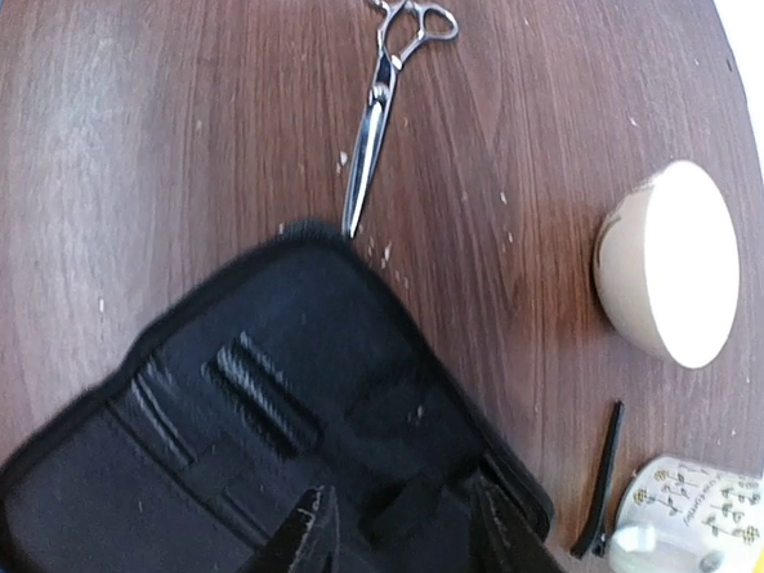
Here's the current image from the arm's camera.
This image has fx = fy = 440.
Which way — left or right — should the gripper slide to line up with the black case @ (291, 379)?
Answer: left
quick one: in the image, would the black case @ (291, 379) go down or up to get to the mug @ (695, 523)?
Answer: down
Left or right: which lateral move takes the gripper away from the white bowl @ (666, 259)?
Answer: left
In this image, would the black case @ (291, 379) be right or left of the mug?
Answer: left
